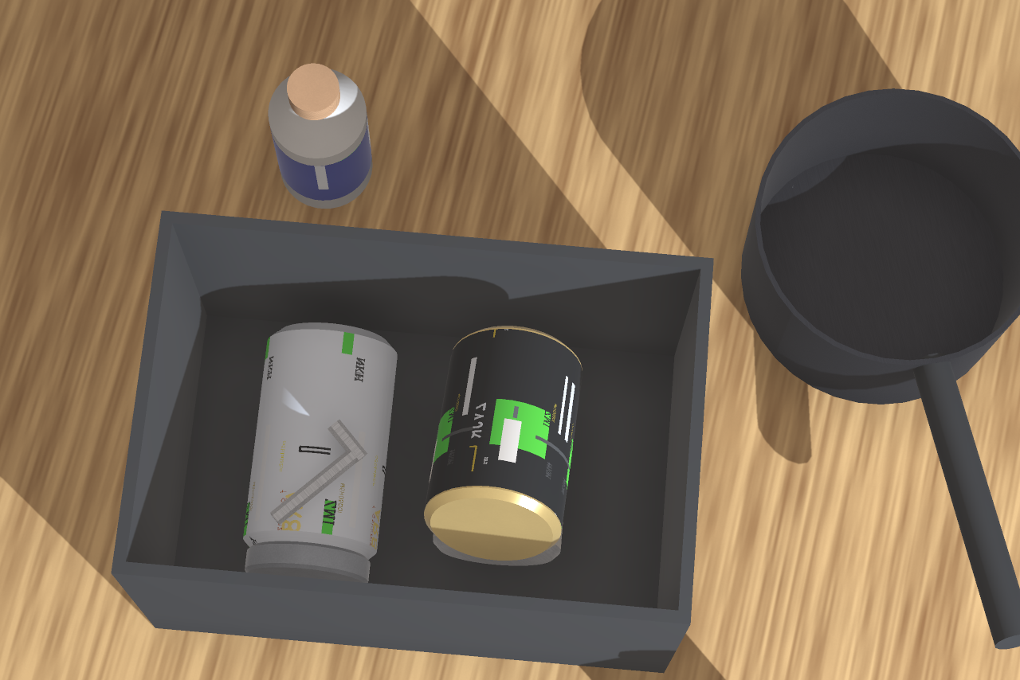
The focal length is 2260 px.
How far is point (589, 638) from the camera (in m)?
1.23
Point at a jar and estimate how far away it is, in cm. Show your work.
Pixel: (302, 445)
Opposite edges: (255, 444), (386, 458)
Span in the image = sqrt((386 - 255)^2 + (458 - 444)^2) = 132 px
Physical span ≈ 7.5 cm
Distance from the camera = focal length * physical span / span in the image = 2260 * 7.5 / 132 = 128.4 cm
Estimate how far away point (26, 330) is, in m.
1.38
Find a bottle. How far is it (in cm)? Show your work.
Pixel: (321, 136)
Opposite edges: (274, 146), (367, 126)
Span in the image = sqrt((367 - 274)^2 + (146 - 126)^2) = 95 px
Physical span ≈ 5.6 cm
Distance from the camera = focal length * physical span / span in the image = 2260 * 5.6 / 95 = 133.2 cm
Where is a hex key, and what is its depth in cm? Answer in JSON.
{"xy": [323, 475], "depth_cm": 127.2}
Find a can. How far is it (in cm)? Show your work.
Pixel: (504, 443)
Opposite edges: (486, 558), (525, 327)
Span in the image = sqrt((525 - 486)^2 + (558 - 327)^2) = 234 px
Physical span ≈ 12.7 cm
Distance from the camera = focal length * physical span / span in the image = 2260 * 12.7 / 234 = 122.7 cm
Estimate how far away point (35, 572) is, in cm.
134.0
